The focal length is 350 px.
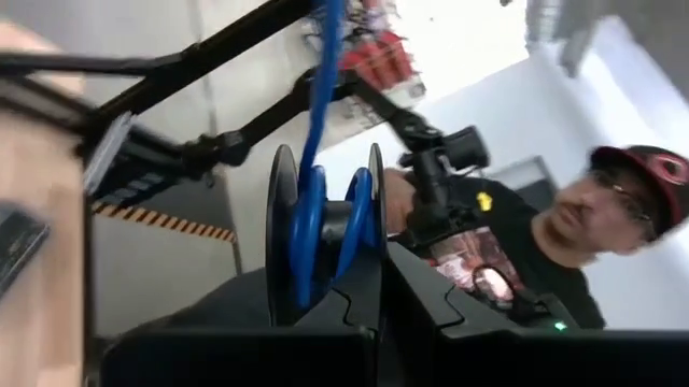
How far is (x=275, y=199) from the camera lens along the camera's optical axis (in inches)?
4.26

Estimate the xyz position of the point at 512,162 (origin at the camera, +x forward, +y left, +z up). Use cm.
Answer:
(323.7, -155.1, 31.3)

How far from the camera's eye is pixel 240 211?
251.0cm

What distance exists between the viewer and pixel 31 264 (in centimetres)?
48.1

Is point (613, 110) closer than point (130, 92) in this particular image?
No

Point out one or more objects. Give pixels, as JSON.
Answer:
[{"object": "blue cord", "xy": [321, 108]}]

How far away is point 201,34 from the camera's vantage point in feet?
9.51

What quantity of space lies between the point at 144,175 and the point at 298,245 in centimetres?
80.9

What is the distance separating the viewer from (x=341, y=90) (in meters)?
0.74

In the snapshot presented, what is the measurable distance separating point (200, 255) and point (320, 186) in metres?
2.04

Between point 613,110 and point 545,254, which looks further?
point 613,110

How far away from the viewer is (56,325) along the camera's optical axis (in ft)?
1.58

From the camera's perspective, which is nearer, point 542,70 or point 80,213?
point 80,213

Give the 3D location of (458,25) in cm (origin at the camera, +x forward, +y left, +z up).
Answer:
(416.9, -134.2, 206.4)

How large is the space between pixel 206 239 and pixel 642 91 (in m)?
3.63

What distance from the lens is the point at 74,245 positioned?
54.5 cm

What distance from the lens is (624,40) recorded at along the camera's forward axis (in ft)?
9.91

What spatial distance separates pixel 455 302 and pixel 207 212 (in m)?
2.31
